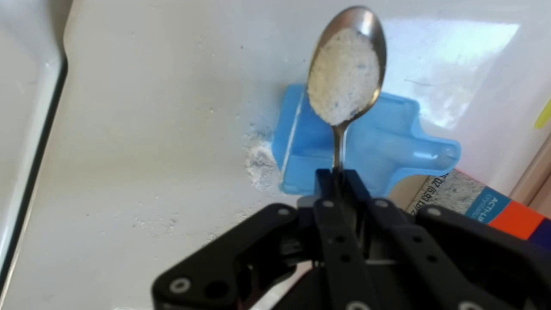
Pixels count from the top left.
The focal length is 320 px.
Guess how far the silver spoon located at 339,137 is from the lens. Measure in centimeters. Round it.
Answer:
Depth: 16 cm.
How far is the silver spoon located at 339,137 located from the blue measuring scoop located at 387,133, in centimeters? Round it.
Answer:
Looks like 5 cm.
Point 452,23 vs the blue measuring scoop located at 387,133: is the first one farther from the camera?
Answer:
yes
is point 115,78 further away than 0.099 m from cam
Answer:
yes
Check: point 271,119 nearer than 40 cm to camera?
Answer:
yes
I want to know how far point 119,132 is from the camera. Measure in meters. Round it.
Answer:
That's 0.17 m.
